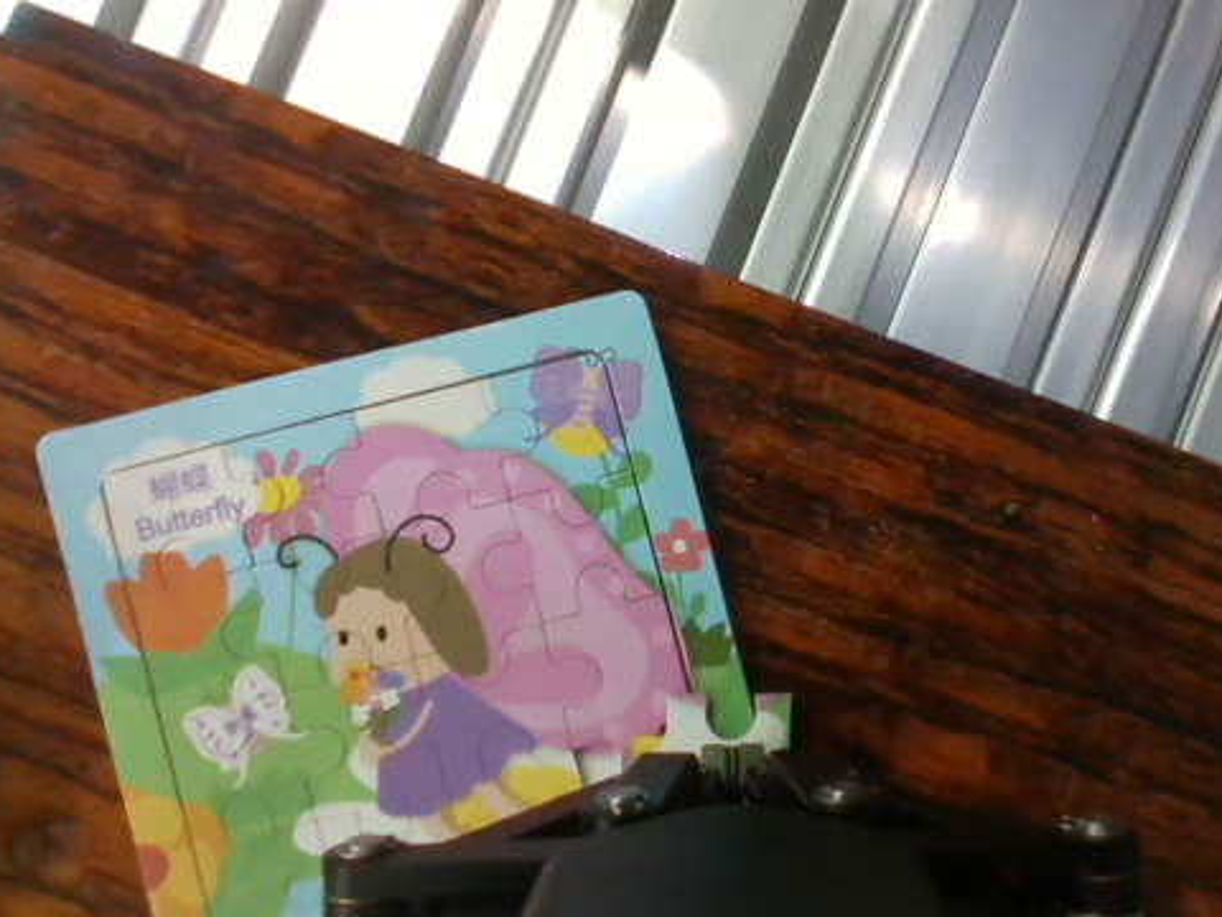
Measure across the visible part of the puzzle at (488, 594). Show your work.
True size ≈ 14.4 cm
Endpoints: (98, 694), (705, 540)
Size in pixels = √((705 - 98)² + (694 - 540)²) = 626 px
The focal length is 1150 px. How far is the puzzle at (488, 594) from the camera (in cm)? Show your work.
Depth = focal length · true size / size in pixels = 1150 · 14.4 / 626 = 26.5 cm
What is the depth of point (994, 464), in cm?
28.3
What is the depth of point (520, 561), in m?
0.27
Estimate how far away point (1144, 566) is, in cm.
28.4
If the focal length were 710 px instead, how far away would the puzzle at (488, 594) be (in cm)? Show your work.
Depth = focal length · true size / size in pixels = 710 · 14.4 / 626 = 16.3 cm
